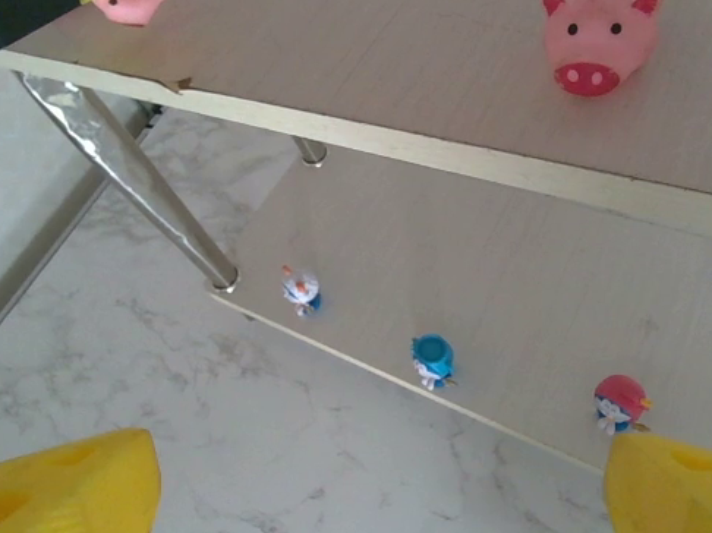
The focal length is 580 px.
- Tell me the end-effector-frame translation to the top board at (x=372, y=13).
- 0.4cm left; 5.8cm up; 17.3cm forward
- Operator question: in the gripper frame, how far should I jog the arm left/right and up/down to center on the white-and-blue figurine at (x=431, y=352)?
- 3.4cm right; 16.6cm down
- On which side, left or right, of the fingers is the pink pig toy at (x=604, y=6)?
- right
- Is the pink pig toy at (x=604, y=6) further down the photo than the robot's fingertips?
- no
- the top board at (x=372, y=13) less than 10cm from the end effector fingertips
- no
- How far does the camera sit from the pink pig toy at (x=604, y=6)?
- 15.5cm
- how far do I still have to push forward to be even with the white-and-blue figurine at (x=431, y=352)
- 26.2cm
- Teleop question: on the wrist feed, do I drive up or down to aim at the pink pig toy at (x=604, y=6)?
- up
